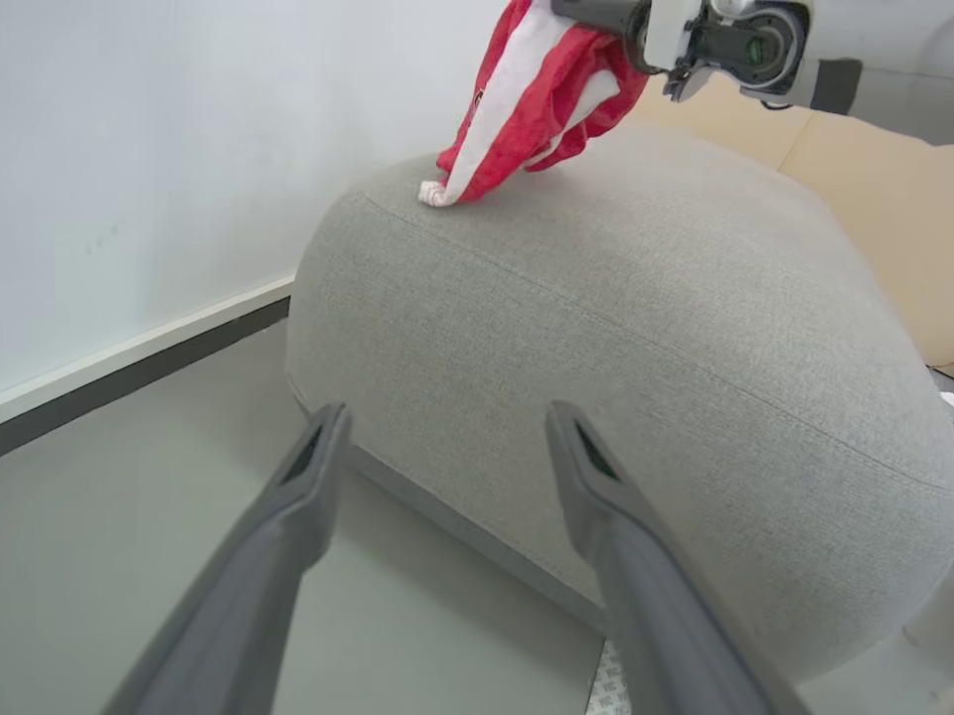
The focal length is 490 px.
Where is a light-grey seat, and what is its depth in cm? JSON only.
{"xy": [645, 328], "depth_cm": 33.5}
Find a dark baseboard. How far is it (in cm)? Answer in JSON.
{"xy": [58, 413], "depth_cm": 51.0}
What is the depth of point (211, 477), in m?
0.52
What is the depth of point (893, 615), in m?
0.31
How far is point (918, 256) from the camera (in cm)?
119.7
